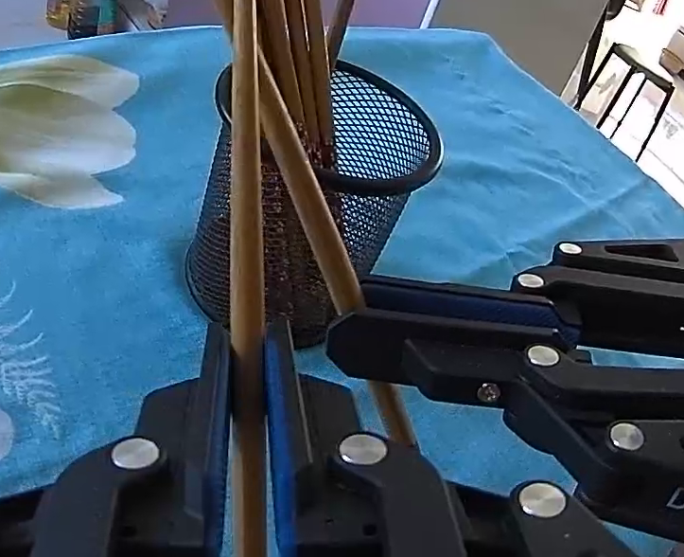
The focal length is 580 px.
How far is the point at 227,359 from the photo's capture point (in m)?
0.108

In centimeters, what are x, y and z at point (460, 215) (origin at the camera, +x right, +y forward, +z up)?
(7.4, 35.9, 3.8)

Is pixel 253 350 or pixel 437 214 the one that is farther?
pixel 437 214

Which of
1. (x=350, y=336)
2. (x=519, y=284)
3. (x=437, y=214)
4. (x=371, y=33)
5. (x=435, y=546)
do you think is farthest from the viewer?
(x=371, y=33)

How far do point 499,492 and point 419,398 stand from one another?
2.23 inches

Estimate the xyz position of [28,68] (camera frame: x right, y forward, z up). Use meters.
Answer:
(-0.180, 0.286, 0.119)

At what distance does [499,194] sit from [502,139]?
0.274 feet

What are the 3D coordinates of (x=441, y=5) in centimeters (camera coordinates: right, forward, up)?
(15.5, 77.1, 38.5)

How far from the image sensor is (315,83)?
8.75 inches

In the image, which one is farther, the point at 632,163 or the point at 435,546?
the point at 632,163

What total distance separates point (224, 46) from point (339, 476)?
1.203 ft

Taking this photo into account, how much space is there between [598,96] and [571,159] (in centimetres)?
298.7

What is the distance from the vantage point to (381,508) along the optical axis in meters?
0.073

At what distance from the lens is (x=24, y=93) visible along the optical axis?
0.278 metres

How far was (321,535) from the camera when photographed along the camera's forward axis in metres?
0.072

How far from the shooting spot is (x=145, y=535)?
0.226ft

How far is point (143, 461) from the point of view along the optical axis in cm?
7.7

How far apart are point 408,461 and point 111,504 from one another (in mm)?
41

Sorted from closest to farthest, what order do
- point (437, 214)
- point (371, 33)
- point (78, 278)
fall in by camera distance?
point (78, 278)
point (437, 214)
point (371, 33)

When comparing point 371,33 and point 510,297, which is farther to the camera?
point 371,33

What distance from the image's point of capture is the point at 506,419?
0.120 metres

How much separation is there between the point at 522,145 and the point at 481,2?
0.482 m

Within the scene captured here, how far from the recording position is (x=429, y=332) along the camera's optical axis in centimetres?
12.9
